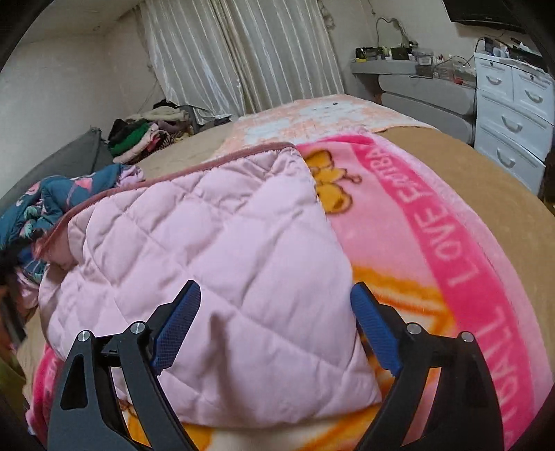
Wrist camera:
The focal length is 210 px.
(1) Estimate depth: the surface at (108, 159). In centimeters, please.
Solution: Around 153.4 centimeters.
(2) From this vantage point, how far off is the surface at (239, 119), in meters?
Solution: Around 1.341 meters.
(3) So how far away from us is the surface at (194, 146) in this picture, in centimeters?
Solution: Around 110.8 centimeters.
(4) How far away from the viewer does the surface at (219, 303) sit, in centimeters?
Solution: Around 13.3 centimeters.
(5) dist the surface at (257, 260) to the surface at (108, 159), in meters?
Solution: Around 2.253 meters.
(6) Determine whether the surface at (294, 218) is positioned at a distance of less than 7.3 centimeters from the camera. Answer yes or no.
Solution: No.
